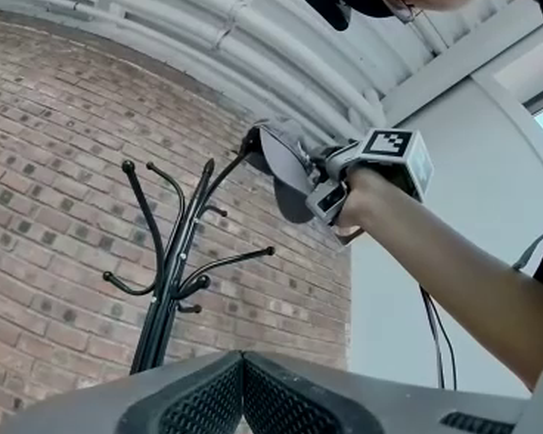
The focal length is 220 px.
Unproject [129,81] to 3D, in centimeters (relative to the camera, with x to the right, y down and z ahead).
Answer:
(-64.8, -66.9, 85.9)

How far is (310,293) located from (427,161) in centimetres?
83.1

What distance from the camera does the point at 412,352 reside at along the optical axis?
798 millimetres

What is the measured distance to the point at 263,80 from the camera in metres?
1.209

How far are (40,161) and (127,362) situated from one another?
0.708 meters

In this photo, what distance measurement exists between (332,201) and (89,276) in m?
0.646

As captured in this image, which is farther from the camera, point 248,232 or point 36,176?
point 248,232

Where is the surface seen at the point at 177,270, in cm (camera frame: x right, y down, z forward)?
(-17.8, 10.1, 38.9)

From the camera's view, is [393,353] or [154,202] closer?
[154,202]

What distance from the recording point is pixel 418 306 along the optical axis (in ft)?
2.918

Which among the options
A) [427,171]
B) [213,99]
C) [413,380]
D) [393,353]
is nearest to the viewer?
[427,171]

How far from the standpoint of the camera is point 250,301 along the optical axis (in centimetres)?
77.6

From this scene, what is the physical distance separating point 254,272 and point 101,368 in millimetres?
611

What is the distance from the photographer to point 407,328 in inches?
34.24

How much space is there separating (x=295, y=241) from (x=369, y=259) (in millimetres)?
478

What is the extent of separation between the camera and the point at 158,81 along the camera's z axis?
3.186 ft

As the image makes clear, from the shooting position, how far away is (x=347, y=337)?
1022 millimetres

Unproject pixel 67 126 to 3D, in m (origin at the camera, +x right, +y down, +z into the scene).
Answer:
(-0.735, -0.366, 0.602)

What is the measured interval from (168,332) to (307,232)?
35.40 inches

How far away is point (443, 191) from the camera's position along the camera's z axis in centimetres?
105.8

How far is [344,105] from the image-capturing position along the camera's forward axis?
61.59 inches

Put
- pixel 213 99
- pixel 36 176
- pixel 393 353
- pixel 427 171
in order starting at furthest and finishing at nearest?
pixel 213 99 > pixel 393 353 > pixel 36 176 > pixel 427 171
